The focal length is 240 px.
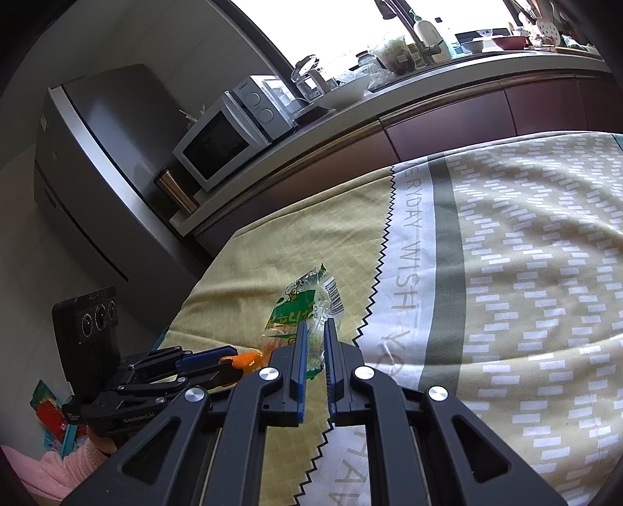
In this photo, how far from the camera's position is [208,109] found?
0.605 metres

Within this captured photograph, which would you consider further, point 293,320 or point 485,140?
point 485,140

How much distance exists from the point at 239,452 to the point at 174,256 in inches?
33.45

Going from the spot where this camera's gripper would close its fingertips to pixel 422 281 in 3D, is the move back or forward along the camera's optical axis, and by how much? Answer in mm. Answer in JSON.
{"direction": "forward", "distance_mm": 29}

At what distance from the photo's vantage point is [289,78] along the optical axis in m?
0.808

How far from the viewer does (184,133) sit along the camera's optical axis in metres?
0.895

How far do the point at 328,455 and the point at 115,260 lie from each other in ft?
3.938

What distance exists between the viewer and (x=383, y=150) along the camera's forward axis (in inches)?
19.11

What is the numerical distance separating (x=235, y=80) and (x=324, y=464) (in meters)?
1.265

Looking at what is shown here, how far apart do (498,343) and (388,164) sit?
0.507 m

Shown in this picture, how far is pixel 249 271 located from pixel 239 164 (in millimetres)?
587

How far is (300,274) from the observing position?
0.255 m

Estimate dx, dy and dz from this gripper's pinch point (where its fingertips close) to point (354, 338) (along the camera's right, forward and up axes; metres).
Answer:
(0.027, 0.029, -0.011)

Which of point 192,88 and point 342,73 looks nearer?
point 342,73

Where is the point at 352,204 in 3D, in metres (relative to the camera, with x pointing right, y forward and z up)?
(0.050, 0.290, 0.081)

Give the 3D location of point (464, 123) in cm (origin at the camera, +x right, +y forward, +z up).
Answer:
(33.9, 38.3, 32.8)

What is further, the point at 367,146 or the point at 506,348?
the point at 367,146

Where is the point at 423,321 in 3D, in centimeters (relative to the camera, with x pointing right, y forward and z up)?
(7.0, 13.8, -3.3)

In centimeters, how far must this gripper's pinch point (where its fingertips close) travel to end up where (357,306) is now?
6.2

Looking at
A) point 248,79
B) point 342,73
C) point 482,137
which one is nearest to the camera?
point 482,137

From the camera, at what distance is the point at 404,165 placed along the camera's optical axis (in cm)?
26.0

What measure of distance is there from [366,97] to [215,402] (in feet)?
2.180

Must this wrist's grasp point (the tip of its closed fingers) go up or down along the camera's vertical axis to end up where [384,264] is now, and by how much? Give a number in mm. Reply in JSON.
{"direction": "up", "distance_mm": 41}

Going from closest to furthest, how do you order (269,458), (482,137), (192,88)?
(269,458) < (482,137) < (192,88)

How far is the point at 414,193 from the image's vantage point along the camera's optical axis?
235mm

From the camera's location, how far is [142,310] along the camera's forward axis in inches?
45.02

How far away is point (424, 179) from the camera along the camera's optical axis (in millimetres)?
235
